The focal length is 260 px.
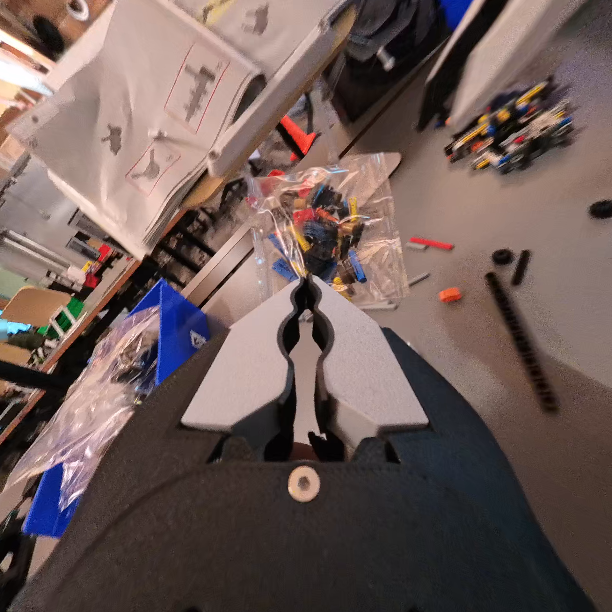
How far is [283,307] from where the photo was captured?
0.107 meters

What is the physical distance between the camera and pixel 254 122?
0.290 m

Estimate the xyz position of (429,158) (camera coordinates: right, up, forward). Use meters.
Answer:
(0.163, 0.196, 0.340)

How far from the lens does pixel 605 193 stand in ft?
0.626

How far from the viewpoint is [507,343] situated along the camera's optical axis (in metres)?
0.180

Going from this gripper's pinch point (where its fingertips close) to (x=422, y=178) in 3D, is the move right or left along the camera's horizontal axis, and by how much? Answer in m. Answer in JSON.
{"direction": "right", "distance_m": 0.148}

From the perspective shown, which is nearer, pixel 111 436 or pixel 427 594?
pixel 427 594

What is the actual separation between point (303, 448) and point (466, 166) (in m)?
0.345

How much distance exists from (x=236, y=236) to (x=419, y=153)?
17.42 inches

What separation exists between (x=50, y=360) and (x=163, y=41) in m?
2.128

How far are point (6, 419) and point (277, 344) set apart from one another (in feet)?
9.337

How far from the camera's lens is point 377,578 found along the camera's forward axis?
0.039 m

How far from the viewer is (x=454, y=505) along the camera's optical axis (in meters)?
0.046

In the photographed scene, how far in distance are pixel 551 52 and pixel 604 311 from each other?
151 mm

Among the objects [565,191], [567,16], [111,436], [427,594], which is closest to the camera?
[427,594]

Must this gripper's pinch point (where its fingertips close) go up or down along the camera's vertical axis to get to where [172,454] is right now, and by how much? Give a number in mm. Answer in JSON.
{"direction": "down", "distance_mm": 49}

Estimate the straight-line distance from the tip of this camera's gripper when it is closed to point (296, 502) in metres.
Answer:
0.116

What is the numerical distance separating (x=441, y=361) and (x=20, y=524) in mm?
871

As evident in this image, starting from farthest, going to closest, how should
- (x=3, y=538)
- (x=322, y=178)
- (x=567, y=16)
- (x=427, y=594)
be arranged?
(x=3, y=538)
(x=322, y=178)
(x=567, y=16)
(x=427, y=594)

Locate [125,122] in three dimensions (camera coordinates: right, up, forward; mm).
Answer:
(-218, 221, 310)

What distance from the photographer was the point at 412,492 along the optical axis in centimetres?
4.8

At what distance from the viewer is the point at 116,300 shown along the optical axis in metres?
1.731

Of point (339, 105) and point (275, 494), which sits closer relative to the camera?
point (275, 494)

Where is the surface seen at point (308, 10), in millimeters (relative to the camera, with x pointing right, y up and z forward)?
(2, 346, 300)

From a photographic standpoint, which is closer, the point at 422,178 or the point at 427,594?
the point at 427,594

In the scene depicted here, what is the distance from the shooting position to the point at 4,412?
6.046 feet

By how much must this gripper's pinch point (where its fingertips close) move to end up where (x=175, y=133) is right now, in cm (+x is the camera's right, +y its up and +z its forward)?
(-15.4, 18.8, 15.2)
